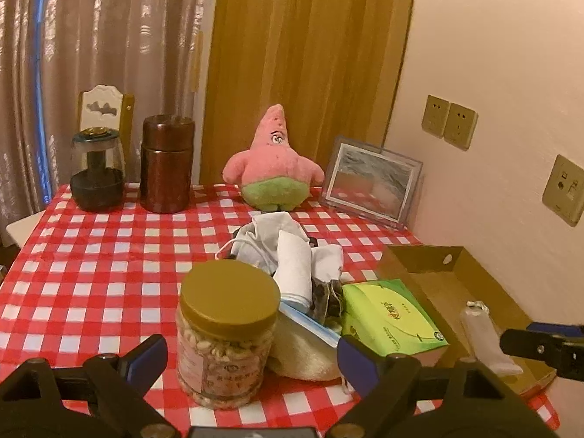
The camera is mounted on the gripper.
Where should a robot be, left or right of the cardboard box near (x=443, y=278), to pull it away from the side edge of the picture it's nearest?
left
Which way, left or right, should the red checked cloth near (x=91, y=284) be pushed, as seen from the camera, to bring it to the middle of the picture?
right
